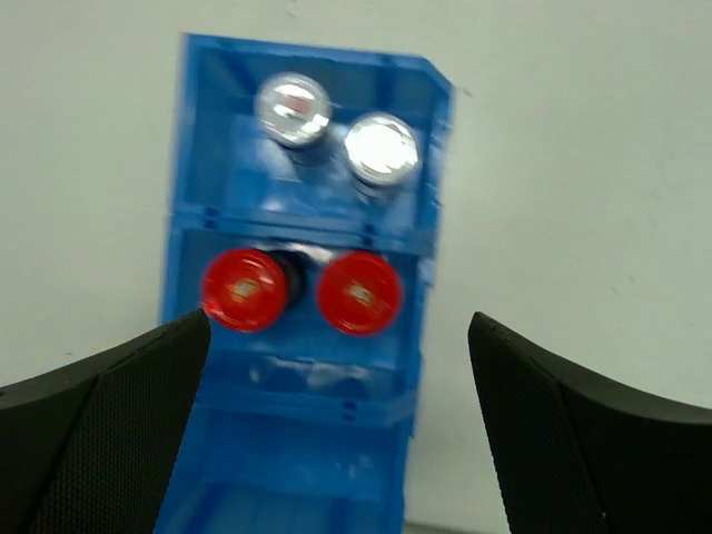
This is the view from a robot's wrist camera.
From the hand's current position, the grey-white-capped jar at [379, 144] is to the right.
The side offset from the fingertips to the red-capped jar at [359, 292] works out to 0.008 m to the right.
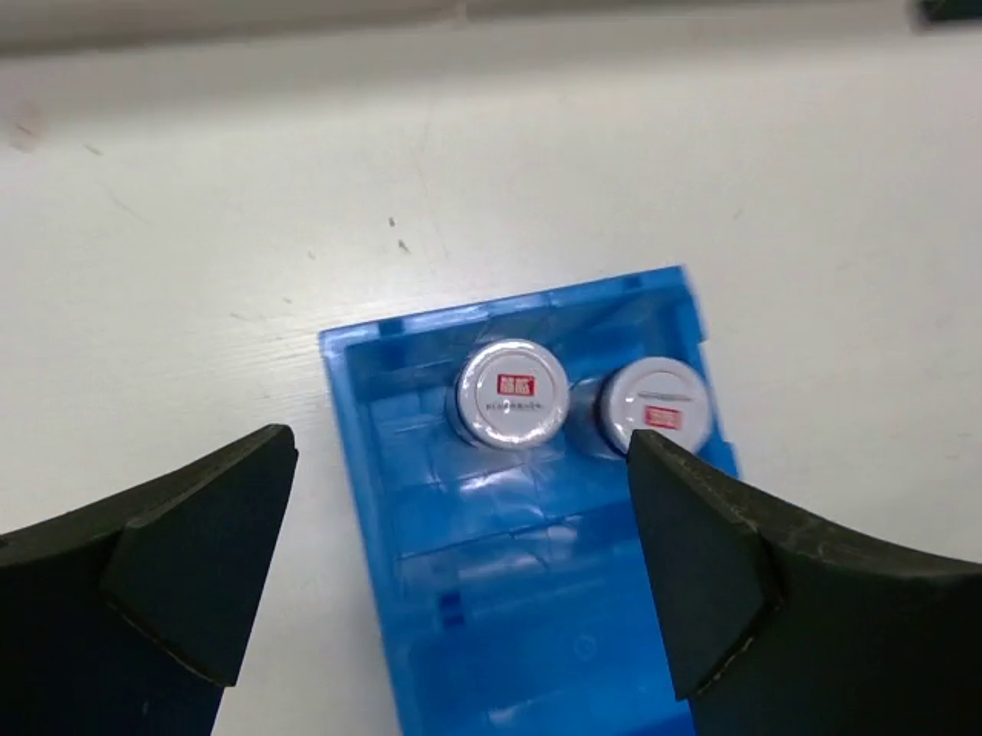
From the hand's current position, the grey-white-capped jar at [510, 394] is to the right.
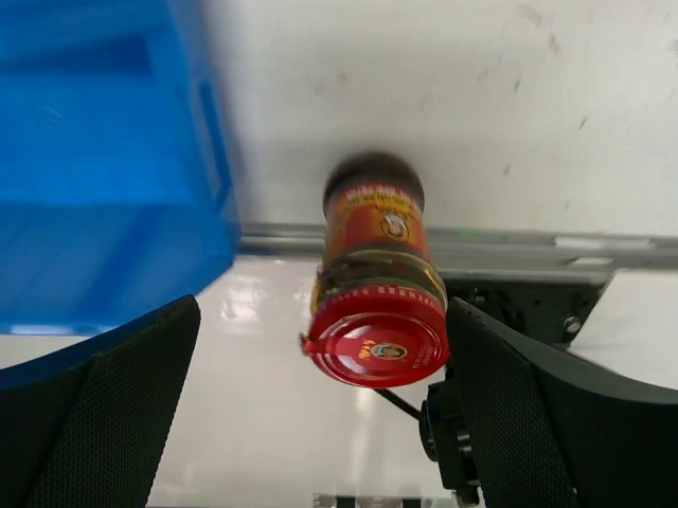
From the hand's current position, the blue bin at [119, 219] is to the left.
